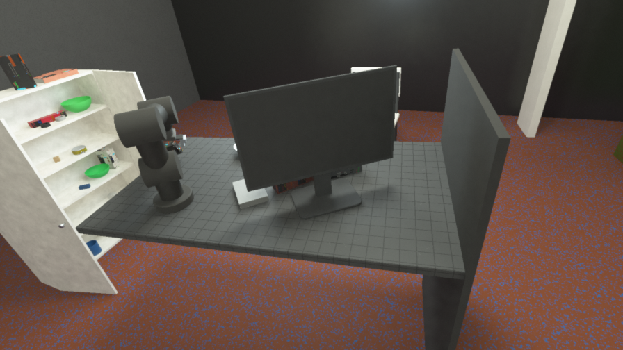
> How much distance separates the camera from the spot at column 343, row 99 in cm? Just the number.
94.3
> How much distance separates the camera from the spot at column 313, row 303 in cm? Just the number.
182.8
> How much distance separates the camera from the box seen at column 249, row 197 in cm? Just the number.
112.6
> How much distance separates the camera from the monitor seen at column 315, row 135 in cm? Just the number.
97.6
